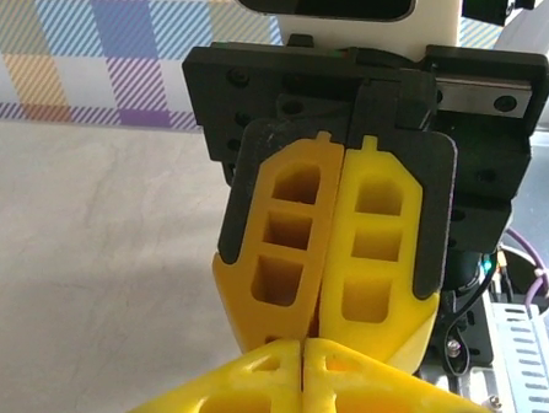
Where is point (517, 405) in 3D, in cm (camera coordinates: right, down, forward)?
(19.1, 15.6, 37.3)

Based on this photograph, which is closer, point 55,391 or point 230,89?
point 230,89

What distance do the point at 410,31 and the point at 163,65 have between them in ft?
2.163

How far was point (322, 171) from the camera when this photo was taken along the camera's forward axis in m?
0.113

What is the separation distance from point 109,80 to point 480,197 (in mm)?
729

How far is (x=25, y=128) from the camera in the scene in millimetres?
734

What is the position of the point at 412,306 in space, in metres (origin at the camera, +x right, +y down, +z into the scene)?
(0.029, 0.021, 0.100)

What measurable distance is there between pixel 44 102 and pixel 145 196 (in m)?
0.359

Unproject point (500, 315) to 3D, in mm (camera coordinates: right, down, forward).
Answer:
(209, 100, 438)

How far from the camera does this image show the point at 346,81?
12.5 cm

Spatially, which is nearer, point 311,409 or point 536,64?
point 311,409

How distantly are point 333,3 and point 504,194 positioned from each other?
0.084 metres

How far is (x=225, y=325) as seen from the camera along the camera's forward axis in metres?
0.446

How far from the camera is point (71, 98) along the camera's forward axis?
806mm

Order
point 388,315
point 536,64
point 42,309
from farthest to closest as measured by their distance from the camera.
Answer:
point 42,309 > point 536,64 > point 388,315

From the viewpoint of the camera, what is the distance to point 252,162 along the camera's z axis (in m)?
0.117

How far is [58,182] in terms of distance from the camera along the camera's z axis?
0.624 meters

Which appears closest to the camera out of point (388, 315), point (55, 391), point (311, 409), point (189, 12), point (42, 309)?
point (311, 409)

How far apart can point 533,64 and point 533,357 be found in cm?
35.8

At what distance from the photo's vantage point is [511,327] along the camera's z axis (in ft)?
1.398

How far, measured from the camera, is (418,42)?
0.135 metres

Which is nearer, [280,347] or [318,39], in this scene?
[280,347]

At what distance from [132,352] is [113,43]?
1.613ft
